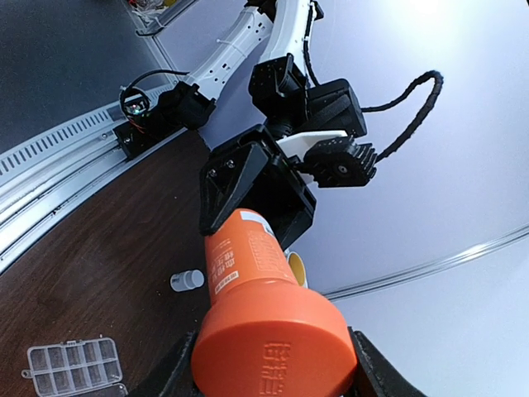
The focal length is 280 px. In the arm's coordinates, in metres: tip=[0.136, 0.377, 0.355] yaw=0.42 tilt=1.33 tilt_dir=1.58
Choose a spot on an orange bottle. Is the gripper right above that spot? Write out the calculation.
Orange bottle: pixel (274, 338)
Going straight down, the gripper lands at: (36, 336)
Error right in the picture ≈ -0.029 m, after correcting for the viewing angle (in raw pixels, the point is right of the landing spot)
Error up in the picture ≈ -0.004 m
Picture right, in the arm's axes = (cos(yaw), sin(yaw)) = (cos(0.42), sin(0.42)) = (0.913, 0.408)
Picture up, in the arm's axes = (-sin(yaw), cos(yaw)) = (-0.408, 0.913)
Move = error right × picture right + error up × picture up = -0.029 × (0.913, 0.408) + (-0.004) × (-0.408, 0.913) = (-0.025, -0.015) m
Target = tip + move = (0.136, 0.377) + (-0.025, -0.015) = (0.111, 0.362) m
Distance to move = √((-0.025)² + (-0.015)²) = 0.029 m
Lined up (within 0.02 m)? 0.029 ≥ 0.02, so no
